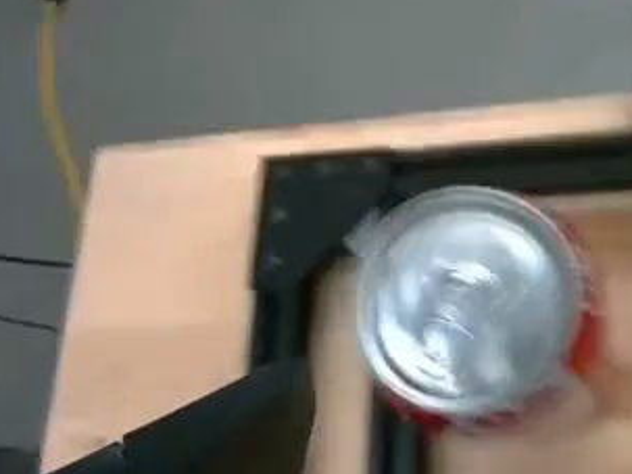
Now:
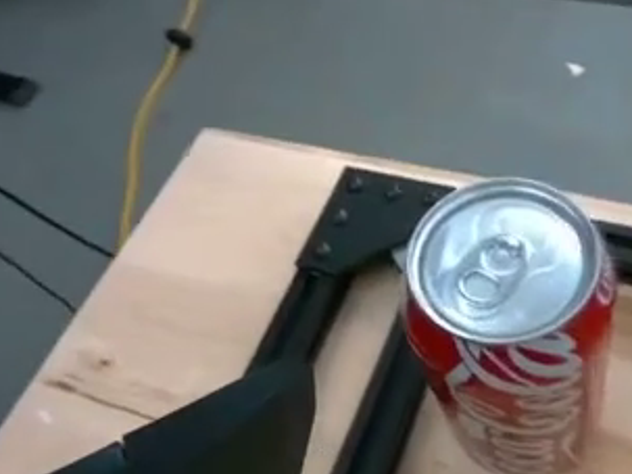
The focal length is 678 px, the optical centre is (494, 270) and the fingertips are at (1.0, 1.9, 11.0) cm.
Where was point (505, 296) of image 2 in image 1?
[478, 343]
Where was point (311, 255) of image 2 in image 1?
[263, 274]
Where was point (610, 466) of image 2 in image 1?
out of view
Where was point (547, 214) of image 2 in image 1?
[494, 222]
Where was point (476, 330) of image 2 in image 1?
[462, 397]
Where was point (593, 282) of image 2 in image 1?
[574, 295]
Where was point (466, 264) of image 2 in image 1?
[423, 315]
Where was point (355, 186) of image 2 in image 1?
[281, 178]
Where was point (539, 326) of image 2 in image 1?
[528, 375]
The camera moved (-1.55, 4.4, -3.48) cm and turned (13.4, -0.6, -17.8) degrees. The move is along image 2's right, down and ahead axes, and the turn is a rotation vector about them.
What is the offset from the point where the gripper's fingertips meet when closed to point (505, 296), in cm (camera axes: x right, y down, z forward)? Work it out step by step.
Match in image 1: (478, 343)
Lens distortion: small
With the camera's turn undone = (478, 343) rotated by (-13.4, 0.6, 17.8) degrees = (436, 500)
Parallax in y = 500 - 296 = 204 px
Pixels from centre = 500 - 270 = 230 px
Depth = (focal length × move down - pixels from centre × move ahead) / parallax = (678 × 4.4 - 230 × (-3.48)) / 204 = (2983.2 - (-800.4)) / 204 = 3783.6 / 204 = 18.5 cm
Right of the camera = (x - centre x) × depth / focal length = (505 - 494) × 18.5 / 678 = 0.3 cm
Down from the camera = (y - centre y) × depth / focal length = (296 - 270) × 18.5 / 678 = 0.7 cm
Offset = (right, down, depth) - fingertips = (0.3, 0.7, 18.5) - (1.0, 1.9, 11.0) = (-0.7, -1.2, 7.5) cm
Between the fingers? no
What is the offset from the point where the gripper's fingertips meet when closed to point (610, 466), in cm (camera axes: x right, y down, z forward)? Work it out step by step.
Match in image 1: out of view, so can't triangulate
Depth ≈ 27.9 cm
Right of the camera = (x - centre x) × depth / focal length = (610 - 494) × 27.9 / 678 = 4.8 cm
Down from the camera = (y - centre y) × depth / focal length = (466 - 270) × 27.9 / 678 = 8.1 cm
Offset = (right, down, depth) - fingertips = (4.8, 8.1, 27.9) - (1.0, 1.9, 11.0) = (3.8, 6.2, 16.9) cm
Between the fingers? no
